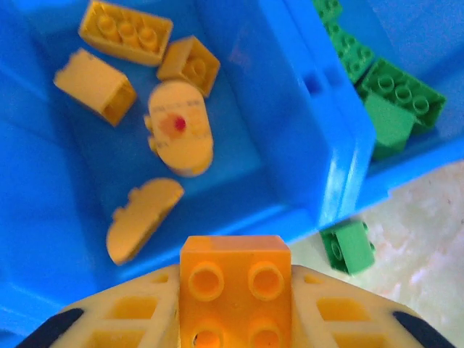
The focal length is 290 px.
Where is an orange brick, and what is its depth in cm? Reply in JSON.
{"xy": [235, 257], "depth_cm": 7.3}
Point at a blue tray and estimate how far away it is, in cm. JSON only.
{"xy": [326, 167], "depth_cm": 12.9}
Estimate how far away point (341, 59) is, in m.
0.23
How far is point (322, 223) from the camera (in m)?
0.17
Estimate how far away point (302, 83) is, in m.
0.12
